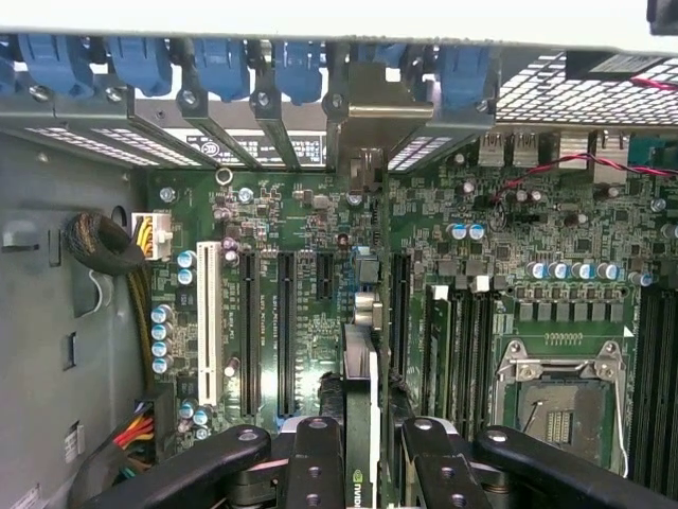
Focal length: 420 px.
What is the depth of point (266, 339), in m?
0.229
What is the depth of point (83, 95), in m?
0.110
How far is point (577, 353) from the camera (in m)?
0.236
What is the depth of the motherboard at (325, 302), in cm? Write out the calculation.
True span ~ 27.4 cm
Endpoints: (153, 293), (640, 320)
Span in the image = sqrt((640 - 153)**2 + (320 - 293)**2) = 488 px
Depth = focal length * true span / span in the image = 420 * 27.4 / 488 = 23.6 cm
